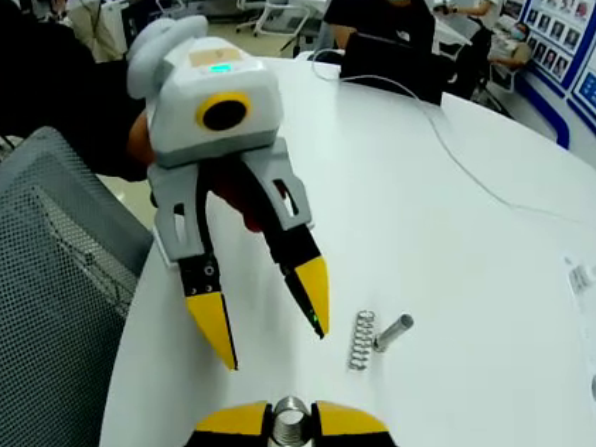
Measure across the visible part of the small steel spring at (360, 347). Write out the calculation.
Actual size ~ 5.2 cm
Endpoints: (356, 370), (368, 311)
Apparent size = sqrt((368 - 356)**2 + (370 - 311)**2) = 60 px
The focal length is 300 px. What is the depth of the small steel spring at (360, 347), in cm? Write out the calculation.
Distance = focal length * actual size / apparent size = 300 * 5.2 / 60 = 26.0 cm
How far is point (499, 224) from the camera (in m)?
0.35
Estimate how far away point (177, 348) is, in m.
0.23
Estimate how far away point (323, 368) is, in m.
0.24
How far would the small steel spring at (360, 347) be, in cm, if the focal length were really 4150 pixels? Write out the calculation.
Distance = focal length * actual size / apparent size = 4150 * 5.2 / 60 = 359.7 cm
